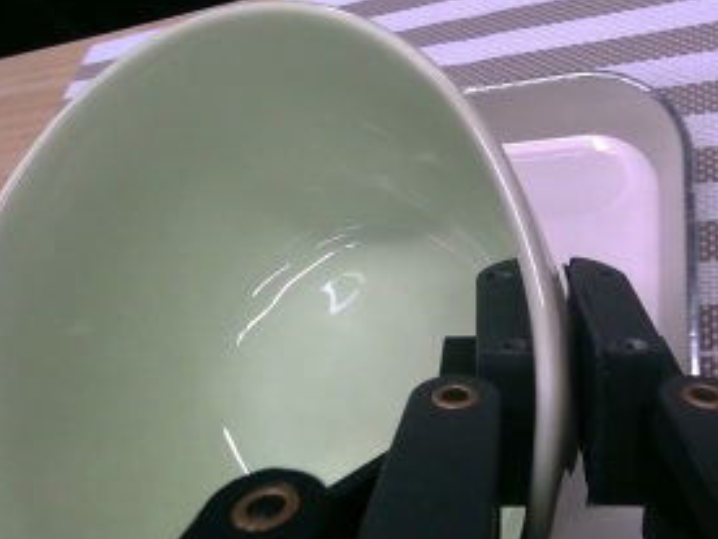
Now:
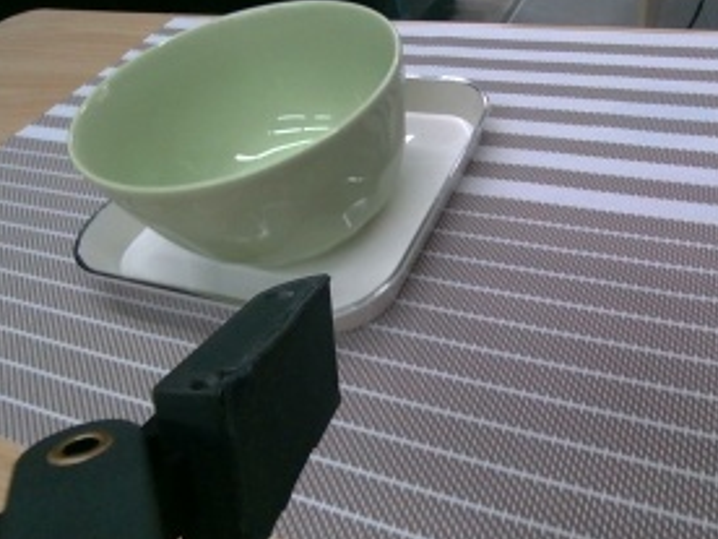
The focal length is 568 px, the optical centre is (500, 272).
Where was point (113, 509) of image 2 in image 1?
on the gripper
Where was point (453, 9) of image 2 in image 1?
out of view
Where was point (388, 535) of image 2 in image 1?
out of view
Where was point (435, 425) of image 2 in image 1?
out of view
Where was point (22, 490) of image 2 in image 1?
on the gripper
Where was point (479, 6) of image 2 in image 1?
out of view
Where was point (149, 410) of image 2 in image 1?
out of view
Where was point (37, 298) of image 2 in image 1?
out of view
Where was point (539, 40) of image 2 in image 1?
out of view
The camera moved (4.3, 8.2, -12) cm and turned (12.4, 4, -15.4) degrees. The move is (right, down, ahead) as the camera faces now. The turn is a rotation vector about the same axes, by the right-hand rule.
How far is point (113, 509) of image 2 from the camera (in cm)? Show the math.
In image 1: it moves with the camera, so can't triangulate
Estimated depth ≈ 5.2 cm
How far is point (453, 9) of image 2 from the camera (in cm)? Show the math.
In image 1: out of view, so can't triangulate
Estimated depth ≈ 179.4 cm
